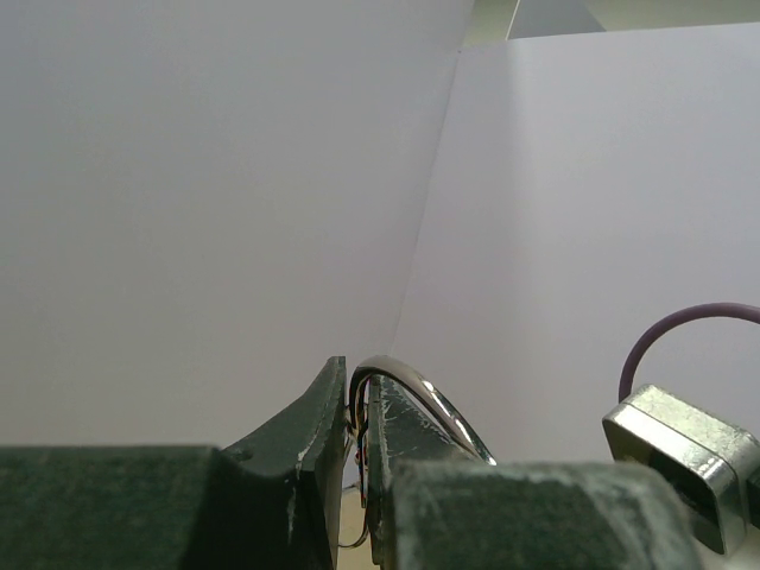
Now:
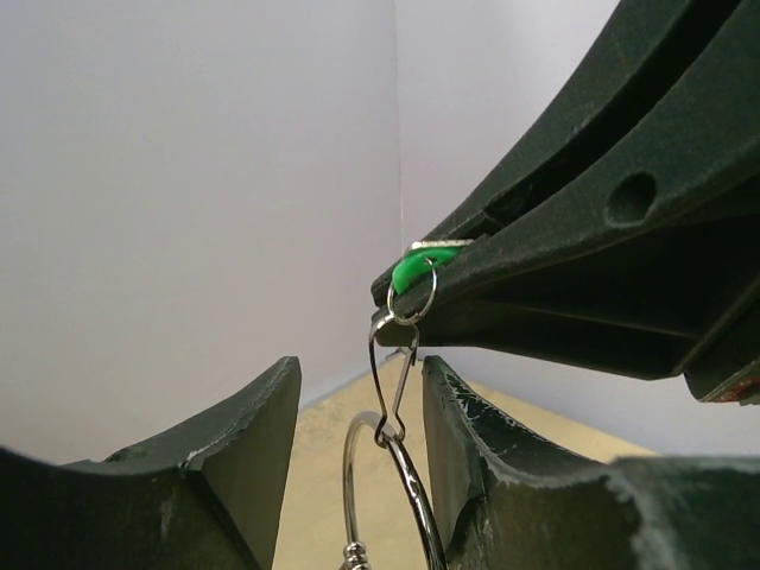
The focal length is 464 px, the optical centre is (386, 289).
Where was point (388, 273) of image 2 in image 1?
moved
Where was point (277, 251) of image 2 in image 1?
[275, 370]
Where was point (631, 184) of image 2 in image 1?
moved
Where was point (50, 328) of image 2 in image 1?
[61, 399]
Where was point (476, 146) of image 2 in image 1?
[468, 323]
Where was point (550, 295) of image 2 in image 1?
moved
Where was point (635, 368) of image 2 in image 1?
moved
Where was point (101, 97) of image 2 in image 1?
[181, 221]
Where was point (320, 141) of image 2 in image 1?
[338, 286]
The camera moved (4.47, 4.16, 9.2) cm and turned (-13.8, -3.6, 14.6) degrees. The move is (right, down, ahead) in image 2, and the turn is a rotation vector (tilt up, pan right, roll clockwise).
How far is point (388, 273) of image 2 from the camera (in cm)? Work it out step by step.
Match in image 1: it moved, so can't triangulate
Depth ≈ 12.8 cm
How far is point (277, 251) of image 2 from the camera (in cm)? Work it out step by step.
Match in image 1: (275, 370)
Lens distortion: small
Corrected for the turn = (275, 370) rotated by (13.8, 3.6, -14.6) degrees = (316, 279)
Shift in x = 316 - 277 = 39 px
Pixels from centre = 316 - 386 = -70 px
Depth = (focal length · move right - pixels from centre · move ahead) / shift = (464 · 4.47 - (-70) · 9.2) / 39 = (2074.08 - (-644)) / 39 = 2718.08 / 39 = 69.7 cm
